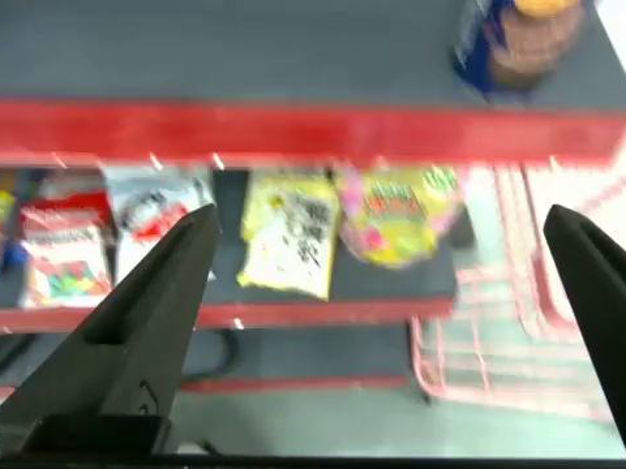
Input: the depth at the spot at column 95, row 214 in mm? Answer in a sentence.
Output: The camera is 654 mm from the spot at column 95, row 214.
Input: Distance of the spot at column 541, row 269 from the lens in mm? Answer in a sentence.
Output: I'd say 451 mm.
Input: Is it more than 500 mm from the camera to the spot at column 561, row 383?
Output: Yes
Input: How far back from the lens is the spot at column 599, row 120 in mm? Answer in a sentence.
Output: It's roughly 274 mm from the lens.
